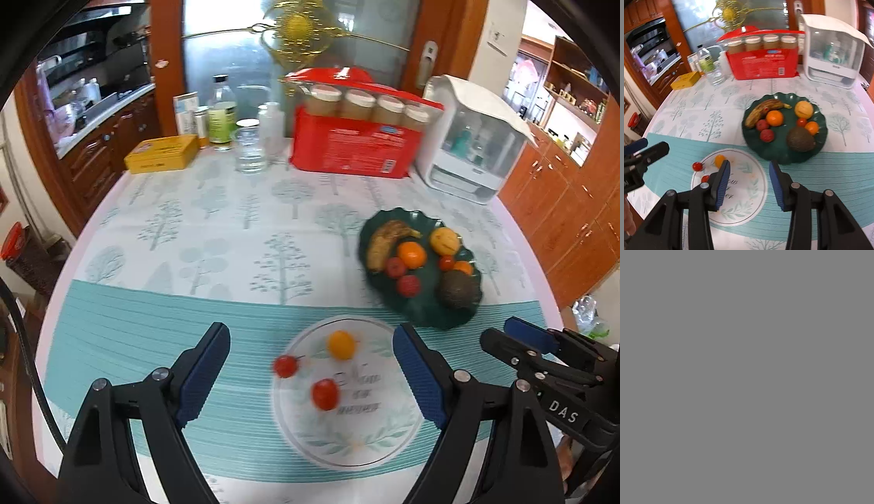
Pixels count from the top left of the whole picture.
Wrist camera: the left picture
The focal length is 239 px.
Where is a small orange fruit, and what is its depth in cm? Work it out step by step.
Location: (340, 345)
Edge pixels: (326, 345), (356, 345)
Span in pixels = 356 - 326 = 30 px
Real span ≈ 3.5 cm
Depth = focal length · real span / span in pixels = 239 · 3.5 / 30 = 27.9 cm
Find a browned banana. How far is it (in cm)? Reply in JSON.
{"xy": [383, 240], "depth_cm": 34.4}
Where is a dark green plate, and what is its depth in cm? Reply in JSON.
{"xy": [426, 314], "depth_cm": 31.6}
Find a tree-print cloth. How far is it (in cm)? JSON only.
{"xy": [216, 240], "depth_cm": 36.3}
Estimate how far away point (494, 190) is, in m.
0.483
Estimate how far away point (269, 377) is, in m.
0.254
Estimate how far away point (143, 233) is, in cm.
35.3
